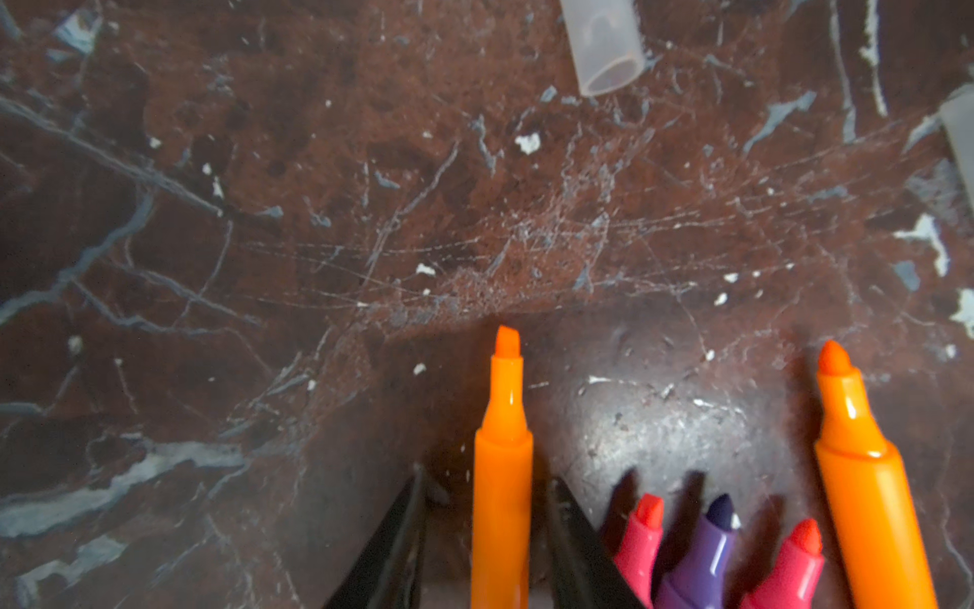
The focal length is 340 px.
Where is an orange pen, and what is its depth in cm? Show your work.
Location: (505, 440)
Endpoints: (474, 467), (531, 469)
Apparent size = sqrt((531 - 474)**2 + (469 - 467)**2) = 57 px
Physical size ~ 1.5 cm
Distance from the camera = focal length * physical size / apparent size = 340 * 1.5 / 57 = 8.9 cm
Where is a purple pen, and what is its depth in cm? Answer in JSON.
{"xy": [691, 586], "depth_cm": 8.9}
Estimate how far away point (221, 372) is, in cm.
9.6
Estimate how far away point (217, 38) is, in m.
0.090
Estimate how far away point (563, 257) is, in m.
0.093
